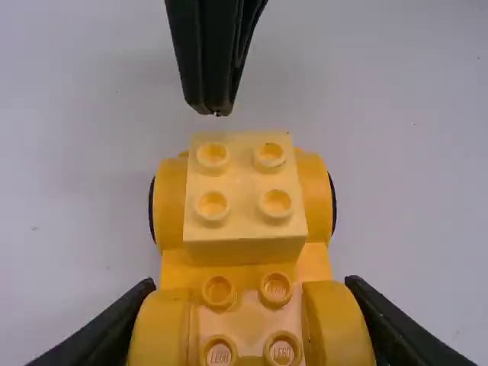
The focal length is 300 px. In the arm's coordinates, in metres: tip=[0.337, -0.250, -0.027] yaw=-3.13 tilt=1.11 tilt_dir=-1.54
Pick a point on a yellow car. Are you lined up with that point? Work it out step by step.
Yellow car: at (244, 248)
Going straight down, the gripper lands at: (252, 293)
Gap right in the image ≈ -0.001 m
Gap up in the image ≈ 0.005 m
Image right, in the arm's axes = (cos(yaw), sin(yaw)) = (cos(-3.13), sin(-3.13)) = (-1.000, -0.012)
Image up, in the arm's axes = (-sin(yaw), cos(yaw)) = (0.012, -1.000)
Move = gap right · image right + gap up · image up = -0.001 · (-1.000, -0.012) + 0.005 · (0.012, -1.000) = (0.001, -0.005) m
New position = tip + move = (0.337, -0.250) + (0.001, -0.005) = (0.338, -0.255) m
Distance to move = √(0.001² + (-0.005)²) = 0.005 m
Lined up (within 0.02 m)? 0.005 < 0.02, so yes
